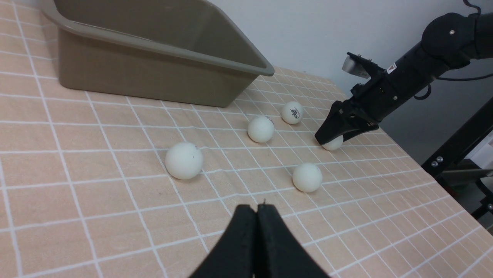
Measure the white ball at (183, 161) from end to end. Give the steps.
Actual size ≈ 3.8 cm
Edges: (171, 174), (197, 147)
Apparent size = √((197 - 171)² + (174 - 147)²) = 37 px
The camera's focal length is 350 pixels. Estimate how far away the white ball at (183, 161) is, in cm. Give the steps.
Depth = focal length · actual size / apparent size = 350 · 3.8 / 37 = 35.9 cm
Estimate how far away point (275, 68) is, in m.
0.811
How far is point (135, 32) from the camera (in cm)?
56.4
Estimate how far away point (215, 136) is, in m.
0.462
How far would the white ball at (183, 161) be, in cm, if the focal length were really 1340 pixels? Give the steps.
Depth = focal length · actual size / apparent size = 1340 · 3.8 / 37 = 137.6 cm
